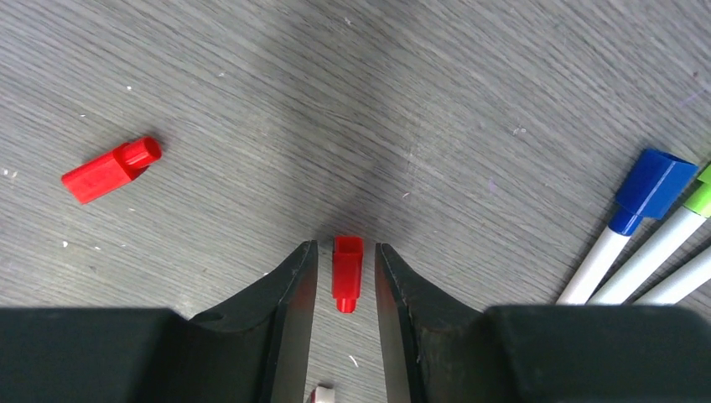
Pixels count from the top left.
1. Estimate the red cap seen at (107, 172)'s real width, not how big it looks in the image.
1.2 centimetres.
2. For this image, determine the depth of the red cap seen at (107, 172).
12.4 centimetres.
3. how long is the red cap seen at (107, 172)
3.5 centimetres.
